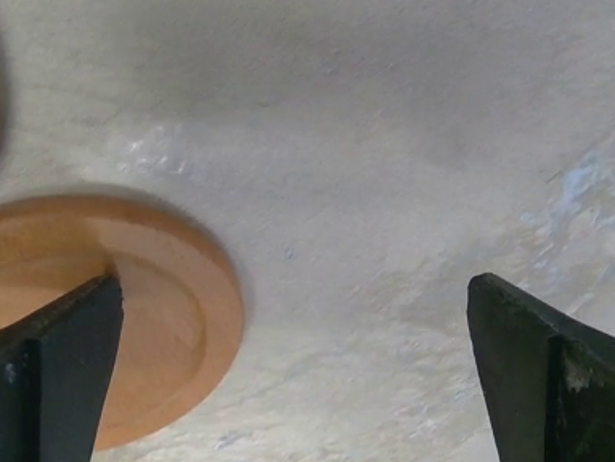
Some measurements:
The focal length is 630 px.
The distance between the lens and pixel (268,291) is 0.18 m.
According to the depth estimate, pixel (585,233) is 0.21 m from the camera.
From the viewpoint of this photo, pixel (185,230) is 0.15 m away.
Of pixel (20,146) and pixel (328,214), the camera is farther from pixel (328,214).
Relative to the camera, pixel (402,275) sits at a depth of 0.19 m.
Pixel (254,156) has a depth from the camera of 0.15 m.
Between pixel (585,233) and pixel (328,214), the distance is 0.09 m.
